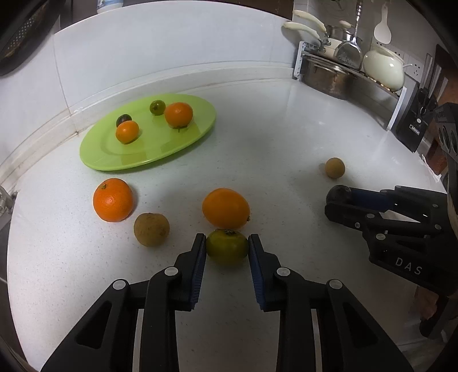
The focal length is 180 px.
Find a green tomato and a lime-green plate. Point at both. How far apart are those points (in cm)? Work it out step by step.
Green tomato: at (226, 245), depth: about 10.7 cm
Lime-green plate: at (100, 151), depth: about 19.1 cm
Gap across the image: about 19.5 cm
Depth gap = 19.1 - 10.7 = 8.4 cm
Straight-line distance = sqrt(gap across the image^2 + depth gap^2) = sqrt(19.5^2 + 8.4^2) = 21.2 cm
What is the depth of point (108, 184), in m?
0.129
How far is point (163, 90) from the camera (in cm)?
33.2
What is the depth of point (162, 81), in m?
0.315
